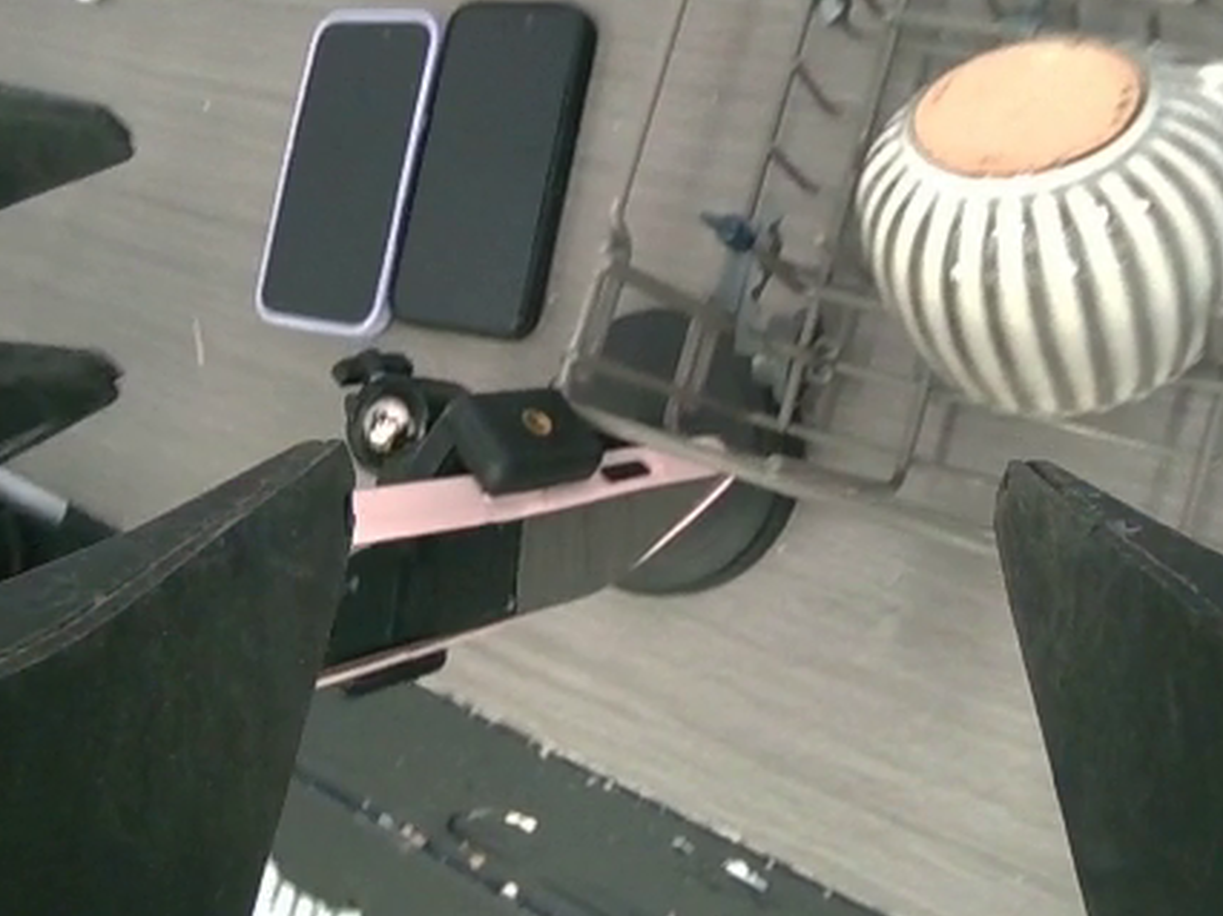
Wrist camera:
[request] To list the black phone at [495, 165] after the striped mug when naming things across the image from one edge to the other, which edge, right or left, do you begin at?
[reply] Right
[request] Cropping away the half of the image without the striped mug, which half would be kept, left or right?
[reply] Right
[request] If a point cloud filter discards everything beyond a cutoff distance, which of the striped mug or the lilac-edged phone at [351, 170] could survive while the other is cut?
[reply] The striped mug
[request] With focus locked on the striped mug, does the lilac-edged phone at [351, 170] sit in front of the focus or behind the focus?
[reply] Behind the focus
